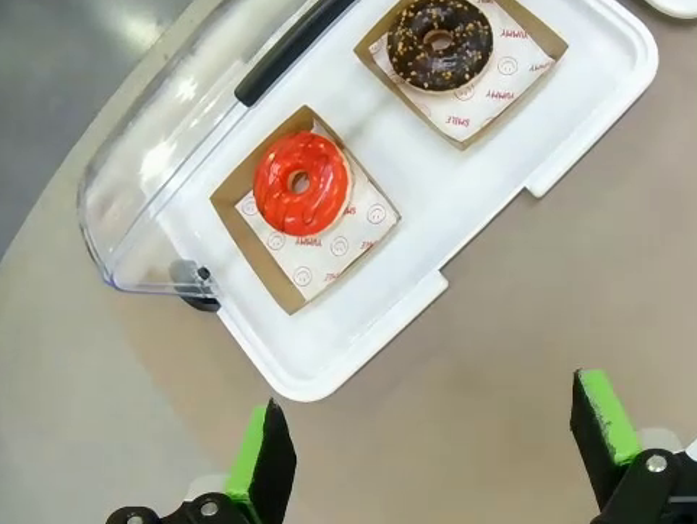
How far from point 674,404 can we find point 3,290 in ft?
7.691

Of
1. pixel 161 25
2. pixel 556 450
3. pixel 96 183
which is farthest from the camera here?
pixel 161 25

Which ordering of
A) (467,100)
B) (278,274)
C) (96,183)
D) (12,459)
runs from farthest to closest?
(12,459) > (278,274) > (467,100) > (96,183)

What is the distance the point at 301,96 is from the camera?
49.4 centimetres

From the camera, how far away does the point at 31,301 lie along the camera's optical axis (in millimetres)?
1838

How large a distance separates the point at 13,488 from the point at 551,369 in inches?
96.41

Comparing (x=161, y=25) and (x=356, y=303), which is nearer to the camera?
(x=356, y=303)

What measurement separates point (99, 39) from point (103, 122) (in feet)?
1.394

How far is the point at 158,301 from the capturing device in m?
0.541

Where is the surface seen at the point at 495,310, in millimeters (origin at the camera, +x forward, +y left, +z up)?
(429, -123, -41)

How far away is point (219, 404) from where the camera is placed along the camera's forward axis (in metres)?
0.512

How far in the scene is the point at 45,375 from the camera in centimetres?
178.9

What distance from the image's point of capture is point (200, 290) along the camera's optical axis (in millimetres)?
462

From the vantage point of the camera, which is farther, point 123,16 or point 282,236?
point 123,16

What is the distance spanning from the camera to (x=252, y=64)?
29.6cm

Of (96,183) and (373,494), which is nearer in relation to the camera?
(96,183)

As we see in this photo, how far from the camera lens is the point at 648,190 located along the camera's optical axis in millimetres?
388

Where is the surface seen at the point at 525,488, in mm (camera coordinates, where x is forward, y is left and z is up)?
(410, -151, -199)

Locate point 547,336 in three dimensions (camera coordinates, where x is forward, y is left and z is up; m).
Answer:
(0.413, -0.165, -0.063)

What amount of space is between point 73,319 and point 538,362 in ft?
5.803

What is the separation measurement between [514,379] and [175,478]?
1.459 meters

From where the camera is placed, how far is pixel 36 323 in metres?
1.818

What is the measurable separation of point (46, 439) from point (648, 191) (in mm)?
2170
